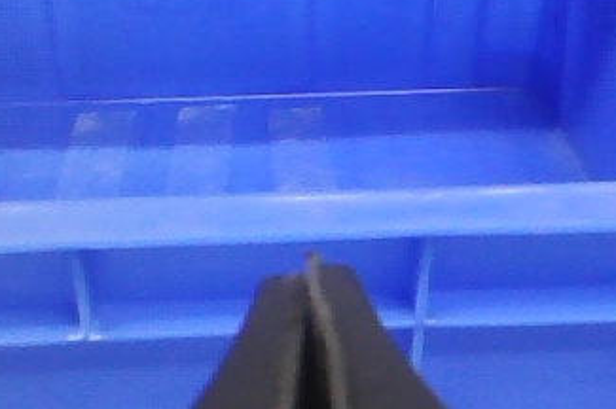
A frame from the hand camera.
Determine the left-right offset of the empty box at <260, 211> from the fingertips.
left by 8 mm
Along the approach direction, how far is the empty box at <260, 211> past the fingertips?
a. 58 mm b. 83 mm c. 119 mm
a. 58 mm
